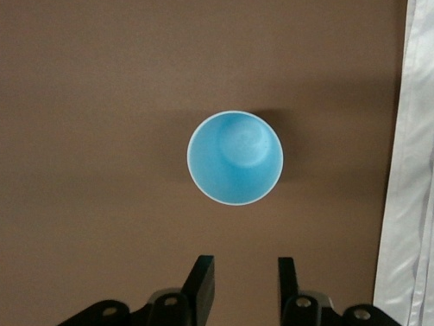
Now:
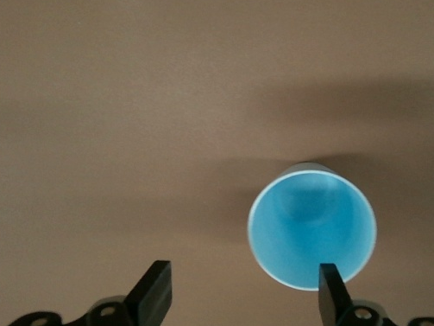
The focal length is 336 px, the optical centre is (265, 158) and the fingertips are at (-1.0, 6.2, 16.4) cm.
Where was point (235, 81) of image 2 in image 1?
[187, 46]
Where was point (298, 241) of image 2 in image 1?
[229, 174]
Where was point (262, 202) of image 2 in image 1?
[200, 134]
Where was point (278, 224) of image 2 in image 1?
[213, 156]
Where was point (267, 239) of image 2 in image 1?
[203, 166]
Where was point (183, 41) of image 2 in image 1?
[144, 10]
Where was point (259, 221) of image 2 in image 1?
[197, 150]
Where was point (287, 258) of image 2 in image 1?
[220, 184]
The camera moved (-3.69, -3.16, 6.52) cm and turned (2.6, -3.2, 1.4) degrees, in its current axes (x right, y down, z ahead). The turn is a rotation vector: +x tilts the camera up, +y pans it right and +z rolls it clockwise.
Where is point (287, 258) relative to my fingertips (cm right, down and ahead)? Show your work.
In image 1: (220, 184)
Lens distortion: small
Without the rotation = (220, 184) rotated by (-2.6, 3.2, -1.4) degrees = (240, 200)
Disparity in y = 200 - 258 = -58 px
Pixels from centre = 200 - 158 = 42 px
Depth = (focal length * move down - pixels from centre * move ahead) / disparity = (336 * (-3.16) - 42 * 6.52) / (-58) = (-1061.76 - 273.84) / (-58) = -1335.6 / (-58) = 23.0 cm
Right of the camera = (x - centre x) * depth / focal length = (287 - 265) * 23.0 / 336 = 1.5 cm
Down from the camera = (y - centre y) * depth / focal length = (258 - 158) * 23.0 / 336 = 6.8 cm
From the fingertips = (right, down, depth) - fingertips = (1.5, 6.8, 23.0) - (-1.0, 6.2, 16.4) = (2.5, 0.6, 6.6) cm
Would the fingertips close on that exact spot? no
